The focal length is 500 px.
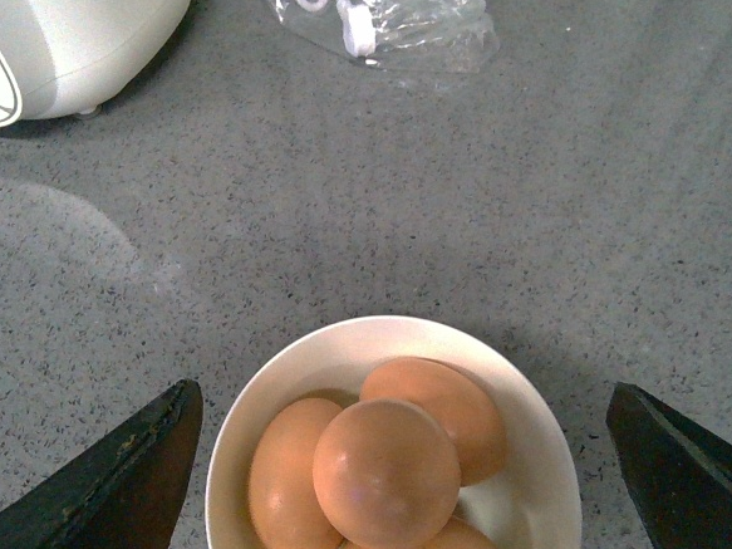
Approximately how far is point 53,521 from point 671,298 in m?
0.268

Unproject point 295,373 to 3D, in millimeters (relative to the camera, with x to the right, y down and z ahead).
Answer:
(-26, 37, 185)

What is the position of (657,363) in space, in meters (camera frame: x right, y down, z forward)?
(0.133, 0.041, 0.229)

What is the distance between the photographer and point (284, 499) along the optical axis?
0.160 meters

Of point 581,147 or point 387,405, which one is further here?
point 581,147

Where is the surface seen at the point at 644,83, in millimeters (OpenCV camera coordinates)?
(191, -131, 345)

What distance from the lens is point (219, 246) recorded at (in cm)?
27.1

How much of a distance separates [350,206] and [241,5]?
239mm

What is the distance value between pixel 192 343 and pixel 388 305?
96 millimetres

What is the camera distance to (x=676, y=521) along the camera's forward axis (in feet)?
0.272

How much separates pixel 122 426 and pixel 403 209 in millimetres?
222

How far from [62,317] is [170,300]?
0.179 ft

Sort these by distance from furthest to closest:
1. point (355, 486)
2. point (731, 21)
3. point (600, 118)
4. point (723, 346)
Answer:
point (731, 21) > point (600, 118) > point (723, 346) > point (355, 486)

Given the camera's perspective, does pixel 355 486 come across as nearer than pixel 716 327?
Yes

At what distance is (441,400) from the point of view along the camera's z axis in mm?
175

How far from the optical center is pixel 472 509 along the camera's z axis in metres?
0.189

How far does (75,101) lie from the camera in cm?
30.5

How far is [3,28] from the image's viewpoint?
0.248 metres

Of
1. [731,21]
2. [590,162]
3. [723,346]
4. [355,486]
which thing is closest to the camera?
[355,486]

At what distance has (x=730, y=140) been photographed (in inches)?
12.30

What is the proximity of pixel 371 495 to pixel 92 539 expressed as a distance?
0.248ft

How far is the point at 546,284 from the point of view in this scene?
0.254 m
